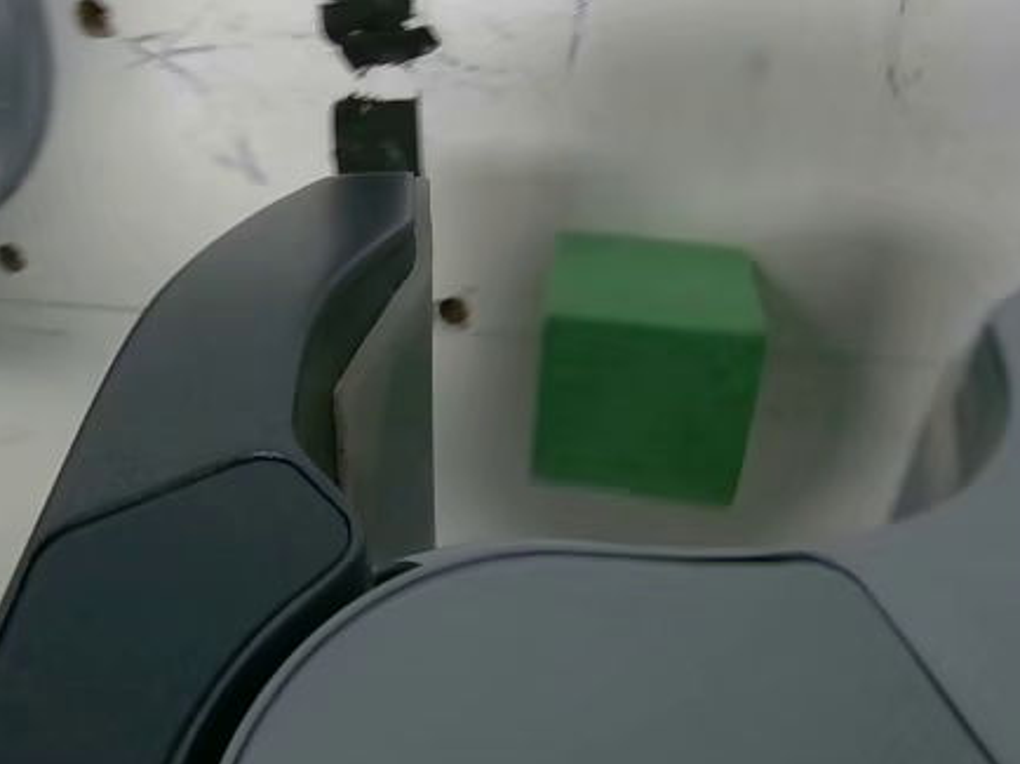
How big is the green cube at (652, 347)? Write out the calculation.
Real size ~ 4.8 cm
Edges: (634, 490), (666, 243)
Apparent size = sqrt((666 - 634)**2 + (490 - 243)**2) = 249 px
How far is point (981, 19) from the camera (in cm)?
15.4
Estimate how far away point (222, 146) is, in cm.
19.6
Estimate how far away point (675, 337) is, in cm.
14.9
